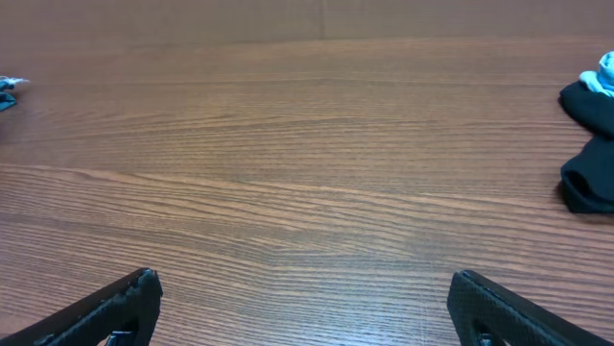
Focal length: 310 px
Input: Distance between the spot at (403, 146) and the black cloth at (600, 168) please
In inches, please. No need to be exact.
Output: 7
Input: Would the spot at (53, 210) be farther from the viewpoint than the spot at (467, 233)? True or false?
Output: true
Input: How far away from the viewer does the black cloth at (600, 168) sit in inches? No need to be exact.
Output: 10
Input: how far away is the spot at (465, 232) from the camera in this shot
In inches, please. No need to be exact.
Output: 10
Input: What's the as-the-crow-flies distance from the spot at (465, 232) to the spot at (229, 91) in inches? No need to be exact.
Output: 15
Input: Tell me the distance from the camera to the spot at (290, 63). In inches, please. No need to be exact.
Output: 21
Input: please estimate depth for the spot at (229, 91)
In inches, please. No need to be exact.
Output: 19
